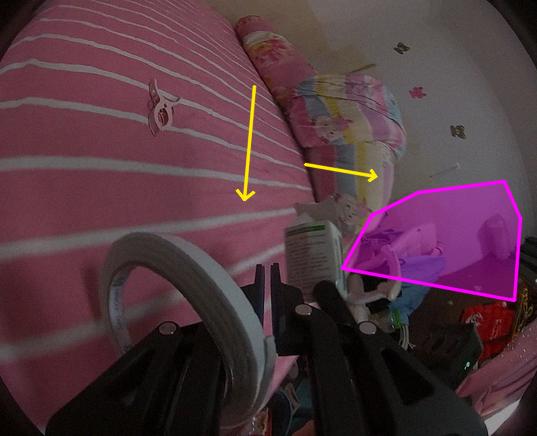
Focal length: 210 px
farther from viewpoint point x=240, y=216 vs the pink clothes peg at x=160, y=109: point x=240, y=216
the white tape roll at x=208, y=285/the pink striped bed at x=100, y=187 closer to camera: white tape roll
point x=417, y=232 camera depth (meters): 1.073
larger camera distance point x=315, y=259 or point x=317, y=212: point x=317, y=212
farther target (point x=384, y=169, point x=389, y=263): point x=389, y=263
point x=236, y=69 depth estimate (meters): 0.506
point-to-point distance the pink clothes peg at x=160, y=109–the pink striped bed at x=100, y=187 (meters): 0.132
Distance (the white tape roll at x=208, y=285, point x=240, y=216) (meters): 0.243
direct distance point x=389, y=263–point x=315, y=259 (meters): 0.956
